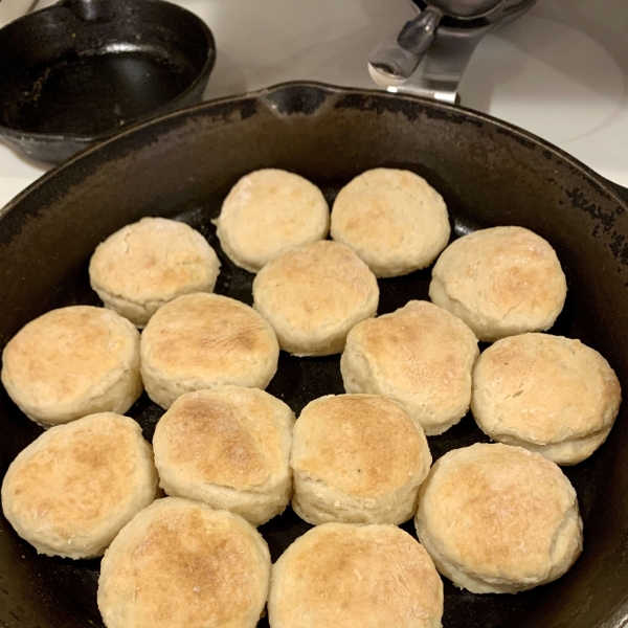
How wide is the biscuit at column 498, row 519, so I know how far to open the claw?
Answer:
6.3 centimetres
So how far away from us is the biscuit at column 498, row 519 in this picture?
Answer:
33.9 centimetres
